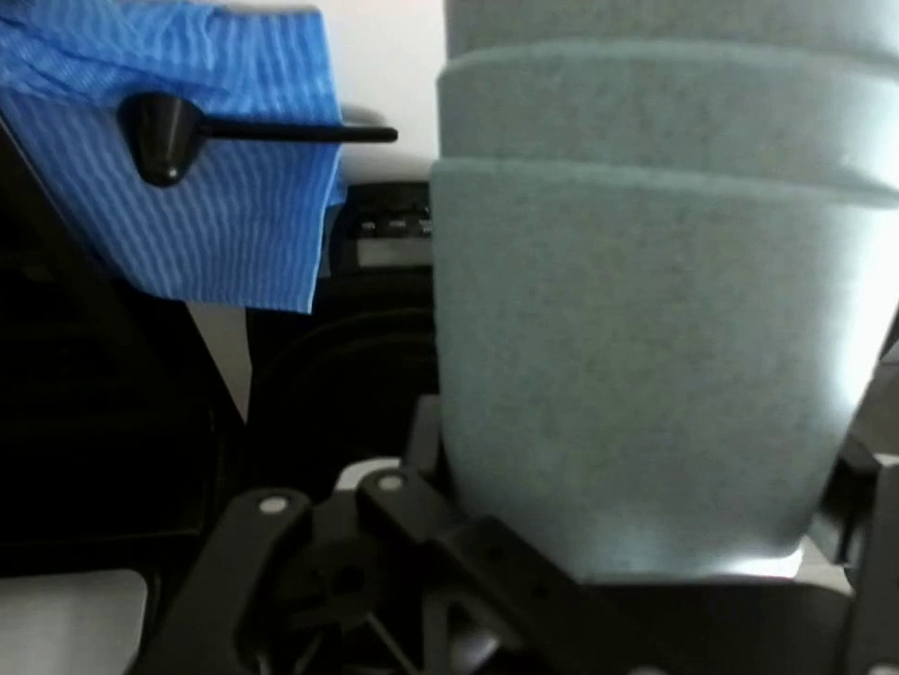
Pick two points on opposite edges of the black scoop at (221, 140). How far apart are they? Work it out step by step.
Real size ≈ 11.1 cm
Opposite edges: (125, 140), (396, 140)
Apparent size = 396 − 125 = 271 px
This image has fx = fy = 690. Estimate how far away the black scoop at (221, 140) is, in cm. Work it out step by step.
Distance = focal length × real size ÷ apparent size = 690 × 11.1 ÷ 271 = 28.3 cm
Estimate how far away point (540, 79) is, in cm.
9.1
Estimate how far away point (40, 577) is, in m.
0.41
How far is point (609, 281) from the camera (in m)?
0.10
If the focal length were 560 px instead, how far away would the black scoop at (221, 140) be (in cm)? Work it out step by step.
Distance = focal length × real size ÷ apparent size = 560 × 11.1 ÷ 271 = 22.9 cm
